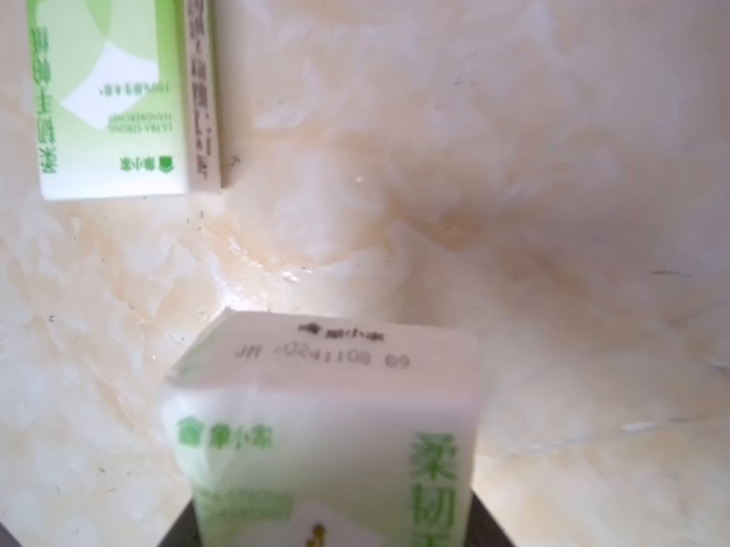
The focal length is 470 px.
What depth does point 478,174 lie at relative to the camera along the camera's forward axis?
0.144 m

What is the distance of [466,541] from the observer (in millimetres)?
81

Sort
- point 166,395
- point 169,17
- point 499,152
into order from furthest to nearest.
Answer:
1. point 499,152
2. point 169,17
3. point 166,395

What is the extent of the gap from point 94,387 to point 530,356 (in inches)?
6.27

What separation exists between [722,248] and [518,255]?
5.4cm

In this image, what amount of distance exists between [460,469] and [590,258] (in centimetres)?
9.3

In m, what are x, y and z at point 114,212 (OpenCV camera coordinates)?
(-0.092, -0.021, 0.162)

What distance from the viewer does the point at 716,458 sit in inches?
5.83

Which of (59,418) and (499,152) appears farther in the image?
(59,418)

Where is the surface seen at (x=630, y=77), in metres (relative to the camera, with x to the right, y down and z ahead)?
(0.073, -0.051, 0.135)

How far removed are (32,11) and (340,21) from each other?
0.091 m

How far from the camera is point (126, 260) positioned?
16.4cm

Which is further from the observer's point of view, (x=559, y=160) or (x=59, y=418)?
(x=59, y=418)

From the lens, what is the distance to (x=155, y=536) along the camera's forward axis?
0.588 feet

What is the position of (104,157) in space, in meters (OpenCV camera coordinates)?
(-0.076, -0.031, 0.128)

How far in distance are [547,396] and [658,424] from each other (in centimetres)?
3.2

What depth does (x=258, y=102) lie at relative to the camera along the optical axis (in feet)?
0.487

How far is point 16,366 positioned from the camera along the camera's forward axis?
17.8 cm

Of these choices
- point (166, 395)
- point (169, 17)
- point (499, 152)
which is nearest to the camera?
point (166, 395)

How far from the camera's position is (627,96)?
0.447 ft

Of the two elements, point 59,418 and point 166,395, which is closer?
point 166,395

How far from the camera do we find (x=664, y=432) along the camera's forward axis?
14.9cm

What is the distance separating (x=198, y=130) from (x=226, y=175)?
0.022 m
